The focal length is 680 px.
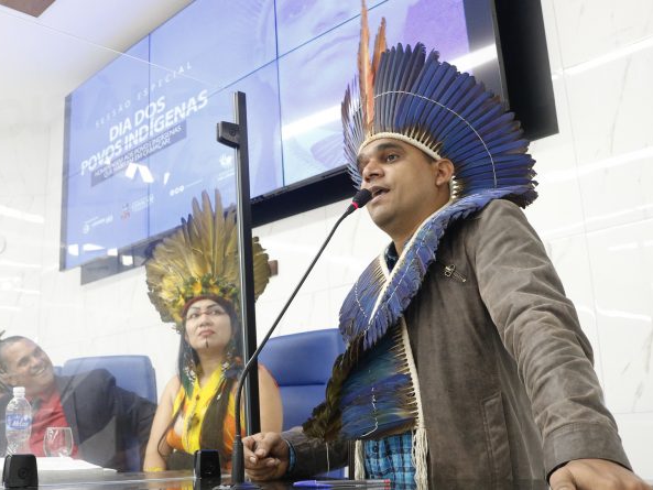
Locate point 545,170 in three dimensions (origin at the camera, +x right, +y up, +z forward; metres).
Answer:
(0.74, 0.25, 2.35)

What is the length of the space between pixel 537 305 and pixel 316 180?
2005mm

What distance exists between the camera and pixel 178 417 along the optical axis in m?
1.46

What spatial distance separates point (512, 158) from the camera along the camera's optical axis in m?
1.42

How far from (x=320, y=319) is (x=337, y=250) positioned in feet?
1.05

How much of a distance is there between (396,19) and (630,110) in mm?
968

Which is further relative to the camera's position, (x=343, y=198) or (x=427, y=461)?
(x=343, y=198)

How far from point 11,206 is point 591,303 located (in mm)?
1704

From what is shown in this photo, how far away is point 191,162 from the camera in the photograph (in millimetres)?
1662

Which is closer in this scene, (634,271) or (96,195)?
(96,195)

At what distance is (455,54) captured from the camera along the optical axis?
8.25 ft

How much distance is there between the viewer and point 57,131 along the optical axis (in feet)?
5.03

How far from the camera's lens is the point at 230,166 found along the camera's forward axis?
1683 millimetres

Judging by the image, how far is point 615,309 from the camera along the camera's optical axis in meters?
2.13

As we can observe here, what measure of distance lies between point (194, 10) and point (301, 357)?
2.51 m

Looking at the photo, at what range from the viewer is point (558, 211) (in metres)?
2.31

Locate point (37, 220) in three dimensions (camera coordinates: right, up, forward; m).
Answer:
(-0.61, 0.05, 1.42)

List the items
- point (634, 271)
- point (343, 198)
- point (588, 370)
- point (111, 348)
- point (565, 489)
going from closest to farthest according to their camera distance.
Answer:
point (565, 489) → point (588, 370) → point (111, 348) → point (634, 271) → point (343, 198)

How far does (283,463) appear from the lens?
50.0 inches

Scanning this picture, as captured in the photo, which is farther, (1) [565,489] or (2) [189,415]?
(2) [189,415]

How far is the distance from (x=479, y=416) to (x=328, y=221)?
1.90 meters

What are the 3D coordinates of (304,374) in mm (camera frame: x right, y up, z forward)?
(-70, -407, 2132)

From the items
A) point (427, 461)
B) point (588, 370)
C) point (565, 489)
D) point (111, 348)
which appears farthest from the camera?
point (111, 348)
